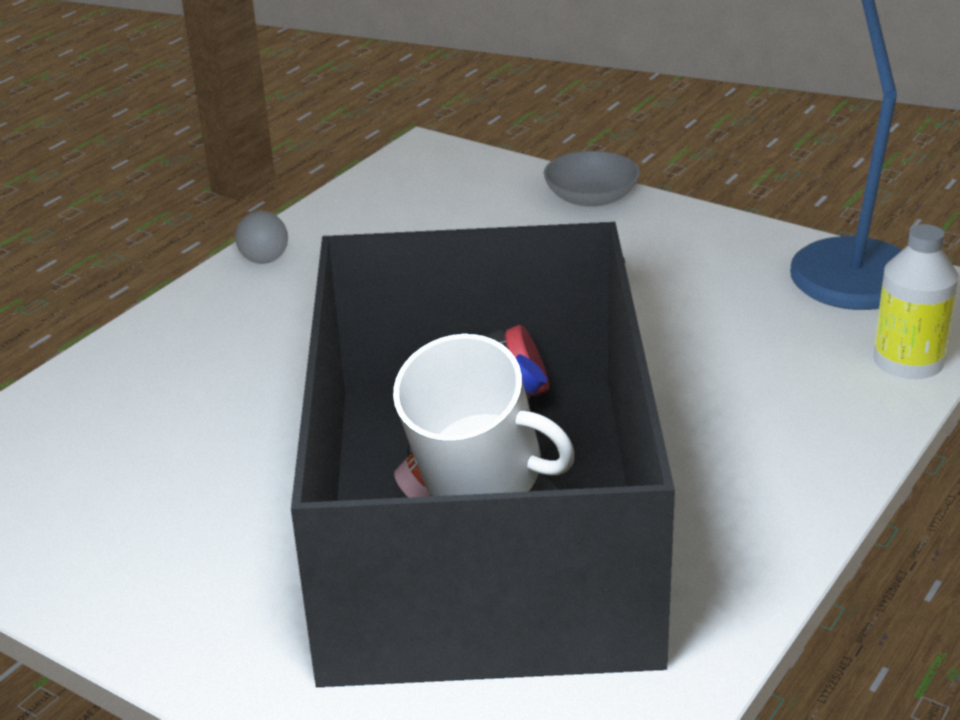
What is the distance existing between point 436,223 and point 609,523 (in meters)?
0.73

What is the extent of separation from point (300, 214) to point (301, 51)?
300.8cm

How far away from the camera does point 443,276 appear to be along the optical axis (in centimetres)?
135.7

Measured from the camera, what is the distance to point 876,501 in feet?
4.16

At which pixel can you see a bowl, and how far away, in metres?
[591, 177], 1.768 metres

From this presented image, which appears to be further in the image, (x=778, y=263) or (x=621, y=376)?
(x=778, y=263)

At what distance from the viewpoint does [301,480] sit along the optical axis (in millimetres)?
1047

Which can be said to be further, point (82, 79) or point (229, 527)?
point (82, 79)

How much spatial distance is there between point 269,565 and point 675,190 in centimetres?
268.8

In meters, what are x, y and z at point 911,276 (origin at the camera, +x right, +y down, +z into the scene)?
(0.389, -0.075, 1.365)

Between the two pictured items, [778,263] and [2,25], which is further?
[2,25]

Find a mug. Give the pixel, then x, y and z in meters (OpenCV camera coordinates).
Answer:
[468, 402], at (-0.009, 0.032, 1.124)

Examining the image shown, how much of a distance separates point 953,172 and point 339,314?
109.64 inches

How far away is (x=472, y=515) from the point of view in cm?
102.9

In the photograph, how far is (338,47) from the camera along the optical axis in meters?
4.63

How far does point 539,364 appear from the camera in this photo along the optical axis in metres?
1.35

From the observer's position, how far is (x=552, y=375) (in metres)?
1.42

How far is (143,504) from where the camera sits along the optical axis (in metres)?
1.30

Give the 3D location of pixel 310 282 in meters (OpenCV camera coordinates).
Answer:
(-0.180, -0.082, 1.605)
